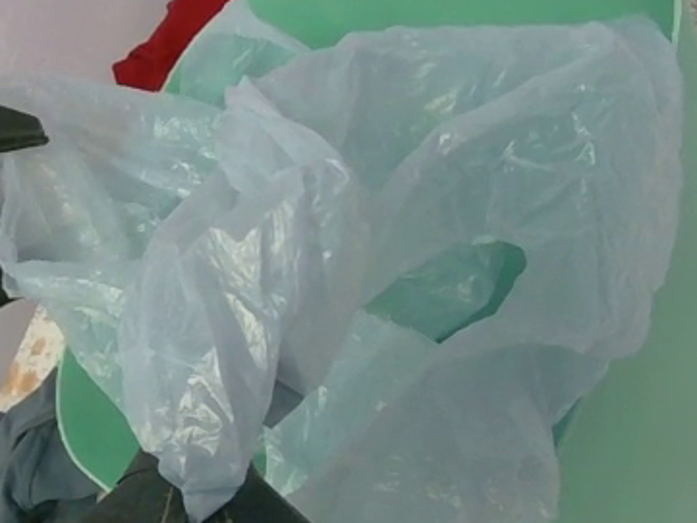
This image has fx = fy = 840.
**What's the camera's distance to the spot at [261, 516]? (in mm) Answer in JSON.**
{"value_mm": 92}

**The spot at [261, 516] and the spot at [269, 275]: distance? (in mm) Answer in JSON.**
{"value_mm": 39}

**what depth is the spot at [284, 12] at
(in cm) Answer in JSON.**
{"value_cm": 33.7}

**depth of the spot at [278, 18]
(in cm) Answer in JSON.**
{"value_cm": 33.9}

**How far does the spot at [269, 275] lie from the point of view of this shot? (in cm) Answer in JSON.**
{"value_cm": 12.0}

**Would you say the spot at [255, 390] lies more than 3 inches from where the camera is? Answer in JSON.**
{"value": true}

